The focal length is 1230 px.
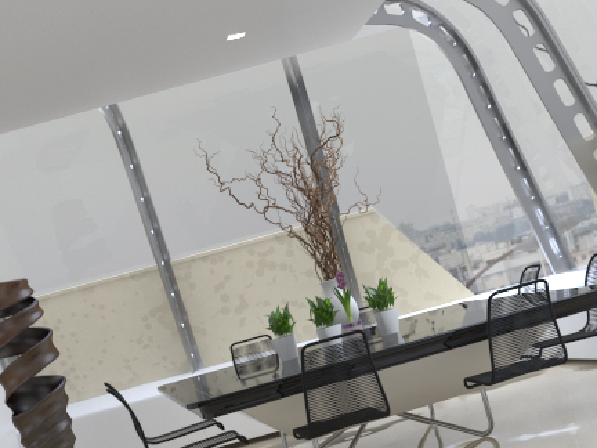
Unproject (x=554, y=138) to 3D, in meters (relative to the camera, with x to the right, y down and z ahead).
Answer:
(2.08, -0.69, 9.88)

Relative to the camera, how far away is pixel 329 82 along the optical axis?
10.6m

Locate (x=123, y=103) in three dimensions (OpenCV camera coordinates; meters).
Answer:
(-1.45, -1.01, 10.46)

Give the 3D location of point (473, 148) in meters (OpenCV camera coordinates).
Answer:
(1.54, -0.66, 10.74)

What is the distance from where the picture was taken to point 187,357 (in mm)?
10862

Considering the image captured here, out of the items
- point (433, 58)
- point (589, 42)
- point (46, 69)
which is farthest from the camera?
point (433, 58)

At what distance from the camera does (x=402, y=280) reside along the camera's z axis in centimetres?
1095

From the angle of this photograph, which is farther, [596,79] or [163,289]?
[163,289]

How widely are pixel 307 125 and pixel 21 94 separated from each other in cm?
280

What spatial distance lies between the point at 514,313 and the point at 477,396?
10.5 feet

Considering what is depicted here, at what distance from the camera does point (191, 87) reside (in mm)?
10456

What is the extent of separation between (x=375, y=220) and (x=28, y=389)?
3.26 metres

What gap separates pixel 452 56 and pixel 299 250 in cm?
217

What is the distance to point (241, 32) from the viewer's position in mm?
8116

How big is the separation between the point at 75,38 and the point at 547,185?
483 cm

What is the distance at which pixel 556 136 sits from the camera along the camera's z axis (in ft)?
32.3

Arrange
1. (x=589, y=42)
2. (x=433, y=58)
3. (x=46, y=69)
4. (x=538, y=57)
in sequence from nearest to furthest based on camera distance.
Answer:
(x=46, y=69) < (x=589, y=42) < (x=538, y=57) < (x=433, y=58)

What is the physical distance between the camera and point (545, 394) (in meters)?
8.65

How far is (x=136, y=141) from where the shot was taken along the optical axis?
10.7 meters

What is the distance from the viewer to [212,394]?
6534 mm

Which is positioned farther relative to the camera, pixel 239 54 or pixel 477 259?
pixel 477 259

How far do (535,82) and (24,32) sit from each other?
3883 millimetres

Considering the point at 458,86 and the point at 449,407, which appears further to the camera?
the point at 458,86
